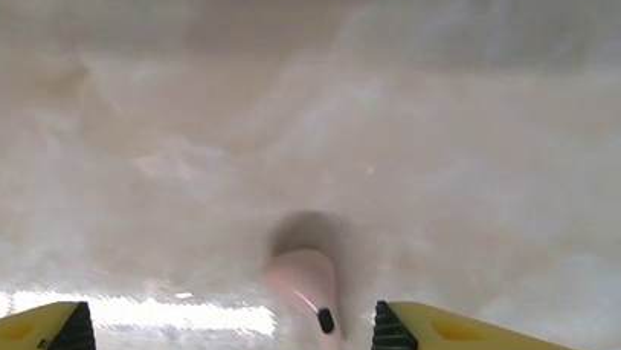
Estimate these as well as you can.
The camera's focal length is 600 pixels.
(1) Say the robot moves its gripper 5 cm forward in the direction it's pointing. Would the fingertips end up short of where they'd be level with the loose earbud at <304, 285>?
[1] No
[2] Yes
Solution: [1] No
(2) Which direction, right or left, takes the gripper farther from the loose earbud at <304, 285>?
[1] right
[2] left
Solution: [2] left
